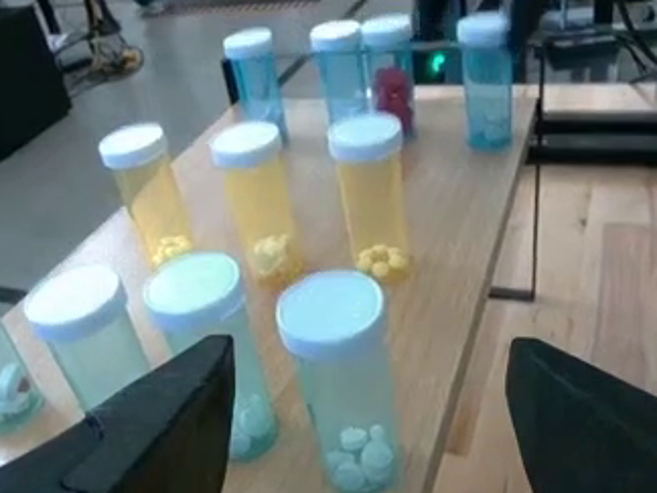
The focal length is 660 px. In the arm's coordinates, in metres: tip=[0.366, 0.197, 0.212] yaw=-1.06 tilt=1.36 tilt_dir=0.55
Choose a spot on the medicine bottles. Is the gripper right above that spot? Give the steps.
Medicine bottles: at (331, 382)
Where the gripper would land: below the image
Gap right in the image ≈ -0.014 m
Gap up in the image ≈ 0.034 m
Image right, in the arm's axes = (cos(yaw), sin(yaw)) = (cos(-1.06), sin(-1.06)) = (0.489, -0.872)
Image up, in the arm's axes = (-sin(yaw), cos(yaw)) = (0.872, 0.489)
Move = gap right × image right + gap up × image up = -0.014 × (0.489, -0.872) + 0.034 × (0.872, 0.489) = (0.023, 0.029) m
Goal = tip + move = (0.366, 0.197) + (0.023, 0.029) = (0.389, 0.226) m
Distance to move = √(0.023² + 0.029²) = 0.037 m
Lined up (within 0.02 m)? 0.037 ≥ 0.02, so no
